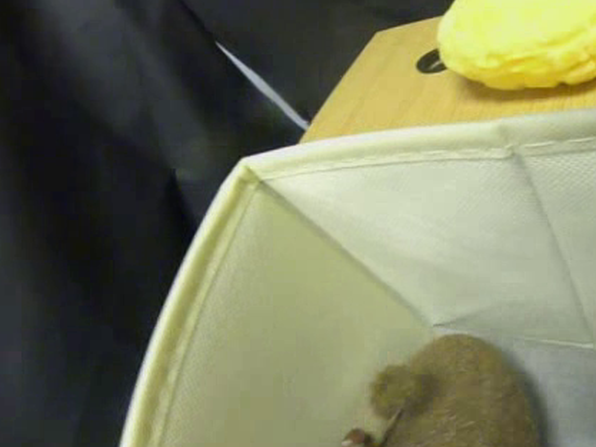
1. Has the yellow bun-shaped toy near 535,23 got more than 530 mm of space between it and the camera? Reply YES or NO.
NO
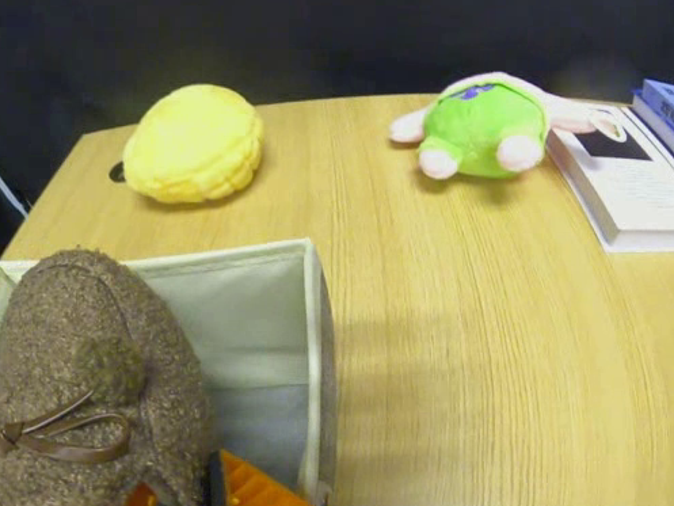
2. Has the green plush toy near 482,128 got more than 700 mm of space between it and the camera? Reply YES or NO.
NO
